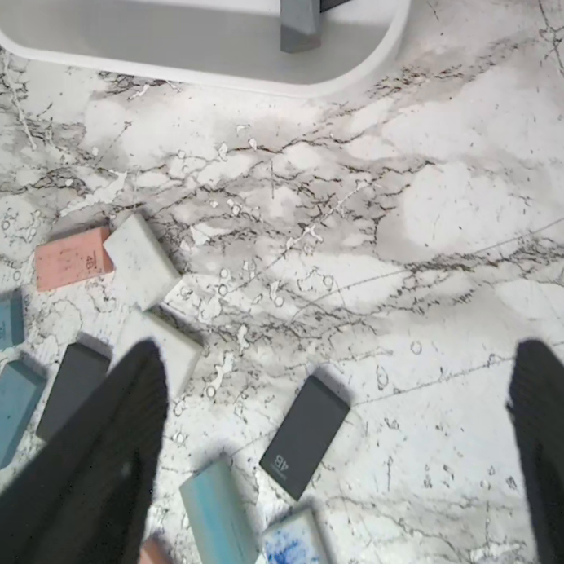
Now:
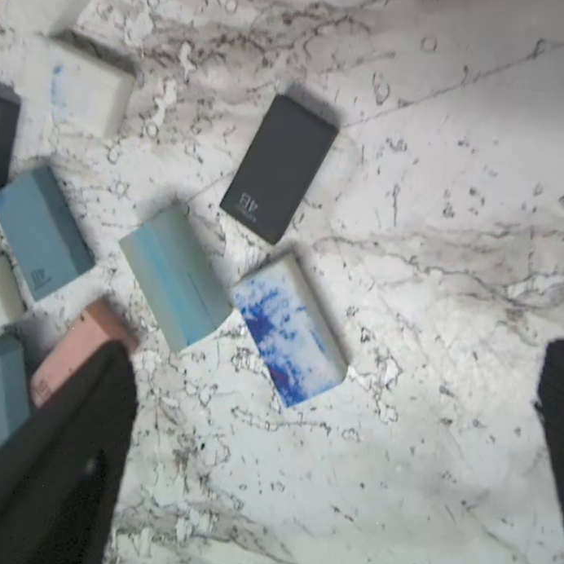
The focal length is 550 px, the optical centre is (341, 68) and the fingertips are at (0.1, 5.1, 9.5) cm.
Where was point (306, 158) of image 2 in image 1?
[326, 430]
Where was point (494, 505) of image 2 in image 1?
out of view
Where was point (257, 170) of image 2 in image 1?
[289, 437]
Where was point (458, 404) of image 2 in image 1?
out of view
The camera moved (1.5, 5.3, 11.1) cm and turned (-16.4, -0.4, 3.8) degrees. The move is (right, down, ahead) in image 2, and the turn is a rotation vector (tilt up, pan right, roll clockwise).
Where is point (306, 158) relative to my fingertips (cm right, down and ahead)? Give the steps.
Same point in image 1: (326, 430)
Lens distortion: small, but non-square pixels can throw off triangulation
Depth by eye ≈ 19.6 cm
Right of the camera ≈ -1.2 cm
Down from the camera ≈ 3.0 cm
Offset = (right, down, depth) − fingertips = (-1.2, 3.0, 19.6) − (0.1, 5.1, 9.5) = (-1.3, -2.1, 10.1) cm
Between the fingers? no
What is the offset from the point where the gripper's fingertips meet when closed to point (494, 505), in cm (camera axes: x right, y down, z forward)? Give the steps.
Same point in image 1: out of view, so can't triangulate
Depth by eye ≈ 18.9 cm
Right of the camera ≈ 5.3 cm
Down from the camera ≈ 14.1 cm
Offset = (right, down, depth) − fingertips = (5.3, 14.1, 18.9) − (0.1, 5.1, 9.5) = (5.2, 9.0, 9.4) cm
Between the fingers? no
